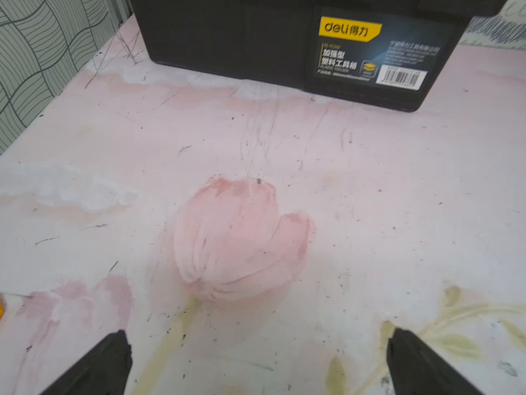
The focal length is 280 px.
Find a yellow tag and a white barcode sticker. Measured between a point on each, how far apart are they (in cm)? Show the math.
Yellow tag: pixel (334, 27), depth ≈ 25.8 cm
White barcode sticker: pixel (400, 77), depth ≈ 27.5 cm
Difference in the image plane ≈ 7.9 cm
Depth difference = 27.5 − 25.8 = 1.7 cm
Straight-line distance = √(difference in the image plane² + depth difference²) = √(7.9² + 1.7²) = 8.1 cm
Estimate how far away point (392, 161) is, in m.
0.27
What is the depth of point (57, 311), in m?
0.19
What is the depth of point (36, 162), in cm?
26.6
